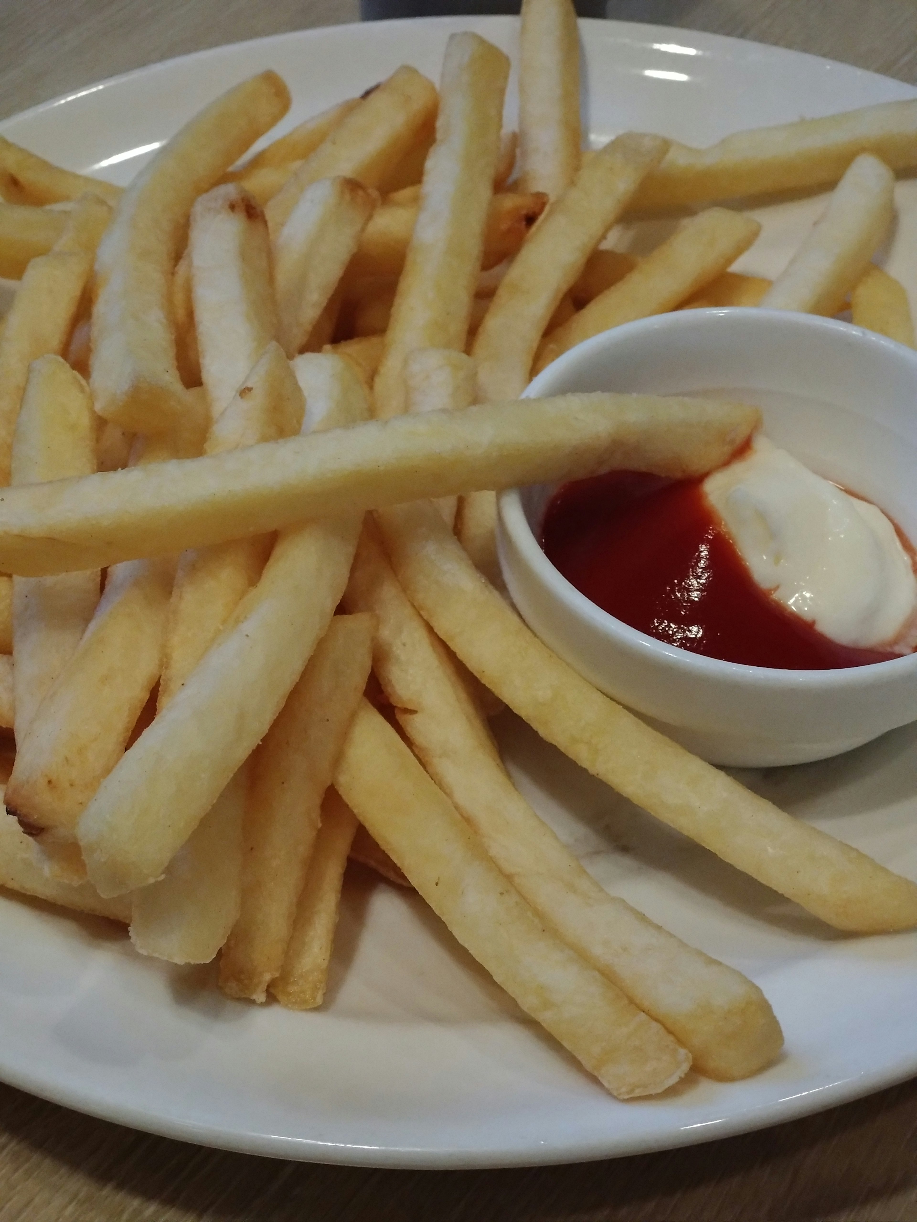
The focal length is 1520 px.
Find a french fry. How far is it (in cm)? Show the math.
Position in the image: (541, 858)
Endpoints: (345, 599), (741, 1073)
Apparent span = √((741 − 345)² + (1073 − 599)²) = 618 px
True span ≈ 8.5 cm
Depth = focal length × true span / apparent span = 1520 × 8.5 / 618 = 20.9 cm
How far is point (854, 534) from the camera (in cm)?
24.1
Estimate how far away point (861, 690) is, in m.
0.218
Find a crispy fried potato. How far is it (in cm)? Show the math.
Position in the image: (497, 914)
Endpoints: (345, 743), (653, 1090)
Apparent span = √((653 − 345)² + (1090 − 743)²) = 464 px
True span ≈ 6.1 cm
Depth = focal length × true span / apparent span = 1520 × 6.1 / 464 = 20.0 cm
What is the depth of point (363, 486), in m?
0.203
